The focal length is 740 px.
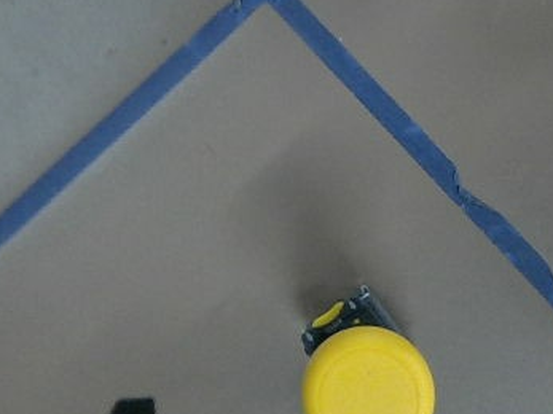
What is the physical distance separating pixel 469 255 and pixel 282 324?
7.8cm

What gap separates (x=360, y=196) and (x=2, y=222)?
0.14 meters

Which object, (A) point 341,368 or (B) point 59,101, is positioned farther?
(B) point 59,101

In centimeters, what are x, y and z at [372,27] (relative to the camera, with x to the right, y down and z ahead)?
(3.8, -7.1, 28.8)

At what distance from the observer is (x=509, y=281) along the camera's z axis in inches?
11.33

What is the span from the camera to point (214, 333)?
0.983ft

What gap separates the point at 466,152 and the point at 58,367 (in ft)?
0.60

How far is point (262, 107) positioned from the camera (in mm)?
293

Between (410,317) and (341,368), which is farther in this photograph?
(410,317)

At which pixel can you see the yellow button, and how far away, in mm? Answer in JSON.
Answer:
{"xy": [367, 397], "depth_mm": 242}

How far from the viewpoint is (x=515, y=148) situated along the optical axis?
0.28 metres

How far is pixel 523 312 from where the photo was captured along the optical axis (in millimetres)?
288

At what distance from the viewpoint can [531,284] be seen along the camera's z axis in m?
0.29

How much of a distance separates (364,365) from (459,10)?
142 mm

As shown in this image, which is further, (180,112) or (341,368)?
(180,112)

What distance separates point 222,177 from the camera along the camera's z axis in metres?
0.30

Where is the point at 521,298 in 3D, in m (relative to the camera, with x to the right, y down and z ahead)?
(0.096, 0.036, 0.288)

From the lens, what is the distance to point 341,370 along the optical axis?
24.3cm
